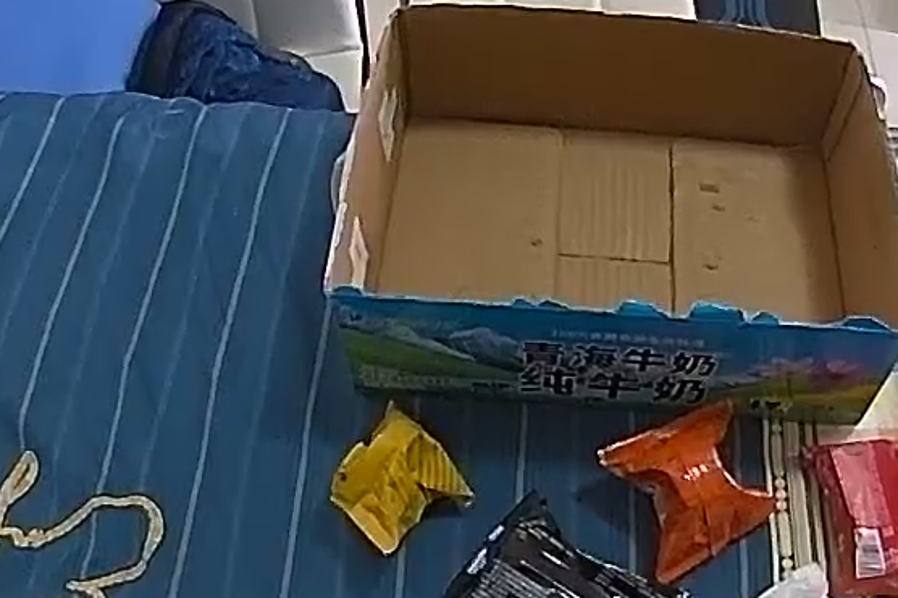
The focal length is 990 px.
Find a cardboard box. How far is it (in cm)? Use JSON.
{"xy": [575, 202], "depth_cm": 66.2}
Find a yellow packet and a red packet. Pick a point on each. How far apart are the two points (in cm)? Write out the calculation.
Yellow packet: at (386, 479), depth ~ 52.2 cm
Red packet: at (881, 553), depth ~ 53.1 cm
Offset in the image plane ~ 27.8 cm
Depth offset = 53.1 - 52.2 = 0.9 cm
Total distance = sqrt(offset in the image plane**2 + depth offset**2) = sqrt(27.8**2 + 0.9**2) = 27.8 cm
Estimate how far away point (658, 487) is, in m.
0.54
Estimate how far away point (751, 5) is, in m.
1.60
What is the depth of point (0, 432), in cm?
57.0
